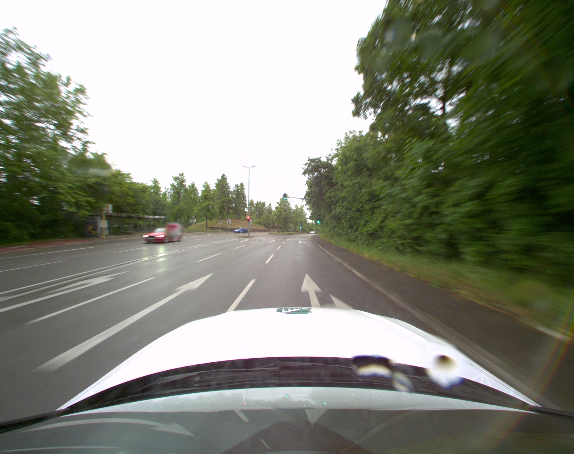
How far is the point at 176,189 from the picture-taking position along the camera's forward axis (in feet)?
154

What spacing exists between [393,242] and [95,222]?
28149 mm

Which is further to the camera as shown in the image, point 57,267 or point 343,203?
point 343,203

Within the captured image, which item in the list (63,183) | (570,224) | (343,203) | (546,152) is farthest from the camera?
(63,183)

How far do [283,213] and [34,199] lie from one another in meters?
43.4

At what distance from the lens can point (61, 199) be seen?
1703 cm

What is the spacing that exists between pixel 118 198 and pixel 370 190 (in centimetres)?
3104

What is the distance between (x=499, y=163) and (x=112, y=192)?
35.5m

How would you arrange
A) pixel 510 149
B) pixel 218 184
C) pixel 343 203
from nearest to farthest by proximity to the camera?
pixel 510 149
pixel 343 203
pixel 218 184

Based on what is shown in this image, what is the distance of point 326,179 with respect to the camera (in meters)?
21.4

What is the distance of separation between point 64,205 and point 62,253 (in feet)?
35.9

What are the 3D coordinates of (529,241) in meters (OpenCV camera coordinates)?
(4.61, 0.30, 4.16)

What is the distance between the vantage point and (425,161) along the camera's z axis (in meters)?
6.52

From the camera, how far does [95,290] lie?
5206 mm

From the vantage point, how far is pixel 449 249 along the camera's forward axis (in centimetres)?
657

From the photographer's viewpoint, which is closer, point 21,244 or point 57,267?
point 57,267

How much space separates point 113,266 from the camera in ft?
27.3

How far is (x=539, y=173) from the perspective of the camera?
4122mm

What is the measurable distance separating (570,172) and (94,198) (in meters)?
29.9

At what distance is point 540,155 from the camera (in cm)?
419

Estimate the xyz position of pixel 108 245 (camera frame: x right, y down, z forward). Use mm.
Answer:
(-14233, 1536, 16762)

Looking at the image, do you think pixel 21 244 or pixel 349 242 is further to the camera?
pixel 21 244

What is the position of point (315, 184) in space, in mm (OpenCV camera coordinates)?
(2580, -4321, 22574)
